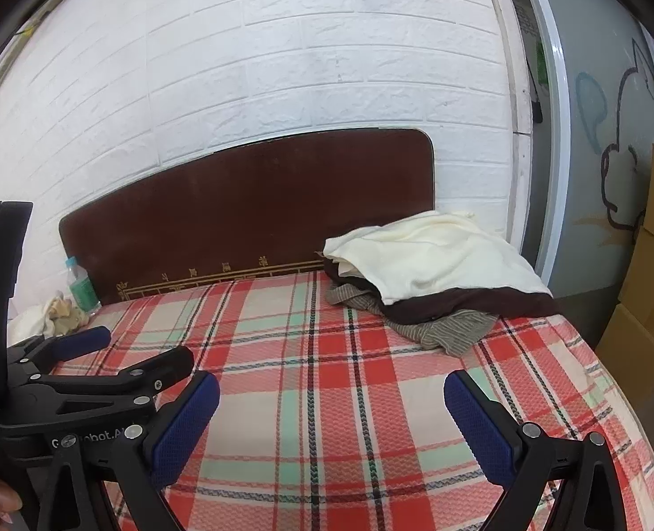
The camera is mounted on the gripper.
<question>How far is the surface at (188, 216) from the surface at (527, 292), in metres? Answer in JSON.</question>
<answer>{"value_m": 0.571}</answer>
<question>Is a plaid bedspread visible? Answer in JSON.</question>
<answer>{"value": true}</answer>
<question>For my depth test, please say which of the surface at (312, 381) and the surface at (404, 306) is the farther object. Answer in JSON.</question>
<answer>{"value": "surface at (404, 306)"}</answer>
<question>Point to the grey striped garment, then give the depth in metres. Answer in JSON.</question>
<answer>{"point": [455, 331], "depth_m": 0.288}</answer>
